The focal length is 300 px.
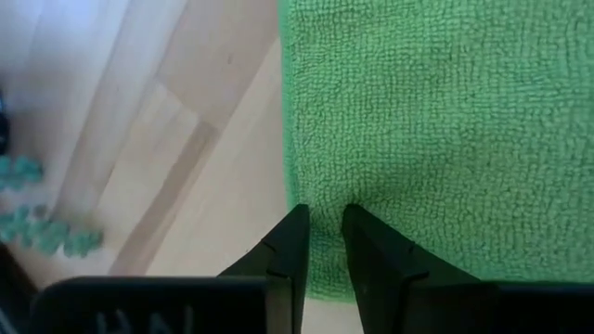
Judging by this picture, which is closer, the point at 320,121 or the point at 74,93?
the point at 320,121

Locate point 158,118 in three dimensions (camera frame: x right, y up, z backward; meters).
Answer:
(-0.067, 0.025, -0.142)

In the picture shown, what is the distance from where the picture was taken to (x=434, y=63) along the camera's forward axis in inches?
3.67

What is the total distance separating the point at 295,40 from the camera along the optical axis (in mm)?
109

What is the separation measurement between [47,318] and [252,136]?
9.3 centimetres

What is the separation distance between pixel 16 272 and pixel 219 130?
18.8cm

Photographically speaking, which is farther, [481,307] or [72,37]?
[72,37]

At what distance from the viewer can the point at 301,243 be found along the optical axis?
75 millimetres

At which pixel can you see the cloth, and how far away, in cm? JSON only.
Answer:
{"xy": [445, 121], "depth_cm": 9.3}

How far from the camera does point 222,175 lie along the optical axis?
0.427 ft

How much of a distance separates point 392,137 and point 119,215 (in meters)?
0.14

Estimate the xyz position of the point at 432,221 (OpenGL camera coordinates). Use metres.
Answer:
(0.043, -0.017, -0.097)

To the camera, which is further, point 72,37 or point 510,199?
point 72,37

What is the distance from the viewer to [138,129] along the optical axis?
147mm

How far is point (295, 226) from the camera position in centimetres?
8.3

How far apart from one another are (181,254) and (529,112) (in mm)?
147

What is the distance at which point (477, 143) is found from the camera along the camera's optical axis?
9.0 centimetres

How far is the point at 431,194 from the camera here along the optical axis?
9.7 cm
